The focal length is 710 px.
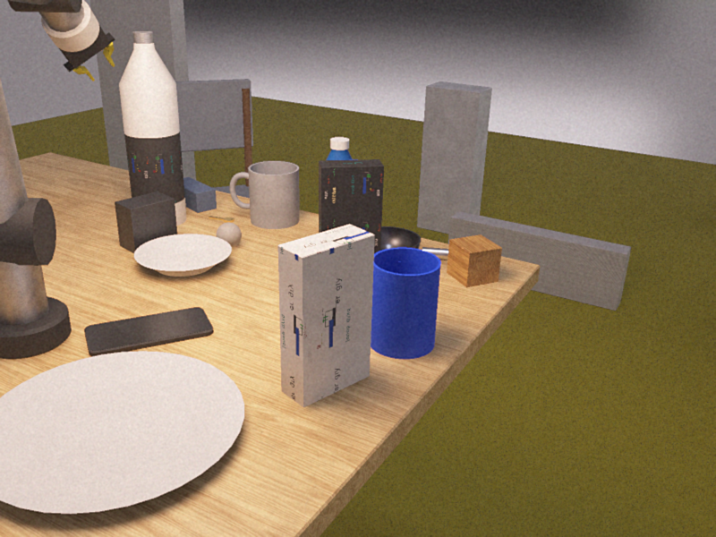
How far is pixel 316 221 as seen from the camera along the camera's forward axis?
1.243 metres

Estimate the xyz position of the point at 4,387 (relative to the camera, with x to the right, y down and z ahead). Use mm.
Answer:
(-379, 127, 759)

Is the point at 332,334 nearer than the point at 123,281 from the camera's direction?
Yes

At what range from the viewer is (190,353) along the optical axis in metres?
0.832

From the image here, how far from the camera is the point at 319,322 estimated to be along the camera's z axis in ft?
2.339

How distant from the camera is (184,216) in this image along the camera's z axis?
1223mm

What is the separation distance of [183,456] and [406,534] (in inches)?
46.74

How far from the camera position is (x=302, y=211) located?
4.226 ft

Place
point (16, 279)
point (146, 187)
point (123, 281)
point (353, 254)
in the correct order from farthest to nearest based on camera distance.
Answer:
1. point (146, 187)
2. point (123, 281)
3. point (16, 279)
4. point (353, 254)

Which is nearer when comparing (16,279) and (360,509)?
(16,279)

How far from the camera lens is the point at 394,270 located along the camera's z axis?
868 millimetres

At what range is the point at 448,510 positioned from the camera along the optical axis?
1782 millimetres

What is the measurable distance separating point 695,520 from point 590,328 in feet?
3.224

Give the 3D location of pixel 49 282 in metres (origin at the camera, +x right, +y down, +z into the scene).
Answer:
(-0.433, 0.019, 0.995)

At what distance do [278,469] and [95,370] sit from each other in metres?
0.256

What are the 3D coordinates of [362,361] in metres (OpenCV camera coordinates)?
(0.004, 0.102, 0.778)

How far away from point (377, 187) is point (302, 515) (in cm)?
49.3

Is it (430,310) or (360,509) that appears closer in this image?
(430,310)

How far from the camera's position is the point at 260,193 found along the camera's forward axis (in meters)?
1.182

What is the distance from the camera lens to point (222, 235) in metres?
1.102

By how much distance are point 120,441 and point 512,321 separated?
7.177 feet

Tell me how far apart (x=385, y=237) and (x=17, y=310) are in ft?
1.796

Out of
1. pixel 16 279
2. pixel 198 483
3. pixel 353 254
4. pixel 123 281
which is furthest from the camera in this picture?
pixel 123 281
